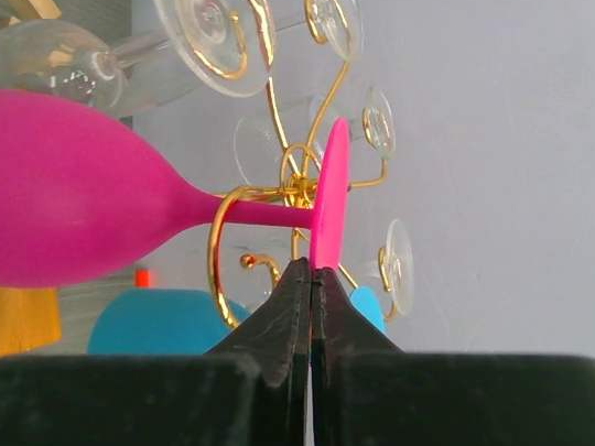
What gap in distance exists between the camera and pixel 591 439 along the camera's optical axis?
0.098ft

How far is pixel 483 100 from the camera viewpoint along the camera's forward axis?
17.54 inches

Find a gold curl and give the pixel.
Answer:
(216, 236)

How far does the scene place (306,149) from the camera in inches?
11.26

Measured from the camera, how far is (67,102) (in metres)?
0.188

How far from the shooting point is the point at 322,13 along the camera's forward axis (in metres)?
0.280

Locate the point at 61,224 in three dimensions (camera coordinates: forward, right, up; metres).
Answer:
(0.173, -0.084, 0.000)

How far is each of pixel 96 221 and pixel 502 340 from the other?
38.4 centimetres

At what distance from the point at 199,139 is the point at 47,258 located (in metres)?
0.420

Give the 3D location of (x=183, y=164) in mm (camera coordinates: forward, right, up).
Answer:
(591, -139, 72)

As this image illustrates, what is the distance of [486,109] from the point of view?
44.4 centimetres

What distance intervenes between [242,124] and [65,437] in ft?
1.772

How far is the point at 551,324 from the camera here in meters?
0.415

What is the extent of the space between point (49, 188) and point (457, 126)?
384mm

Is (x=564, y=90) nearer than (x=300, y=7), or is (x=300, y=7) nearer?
(x=564, y=90)

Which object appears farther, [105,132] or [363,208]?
[363,208]

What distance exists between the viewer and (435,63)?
467mm

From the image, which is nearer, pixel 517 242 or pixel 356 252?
pixel 517 242
